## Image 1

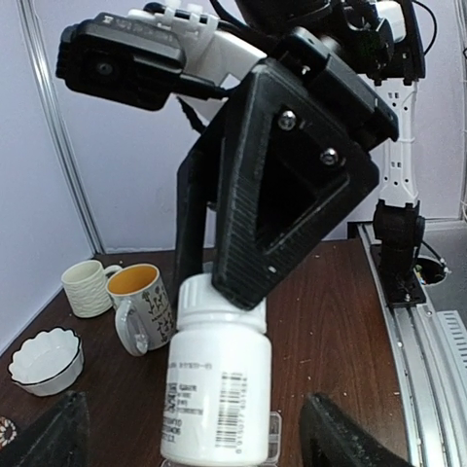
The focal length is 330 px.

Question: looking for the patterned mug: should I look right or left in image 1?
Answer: Left.

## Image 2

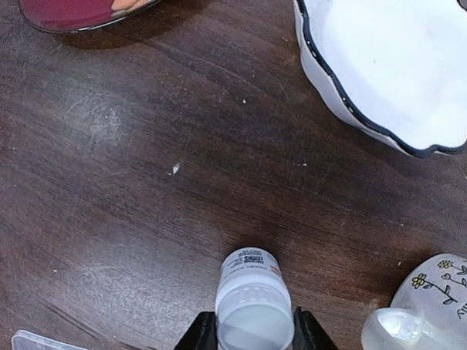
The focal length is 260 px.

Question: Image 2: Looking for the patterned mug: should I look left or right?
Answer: Right.

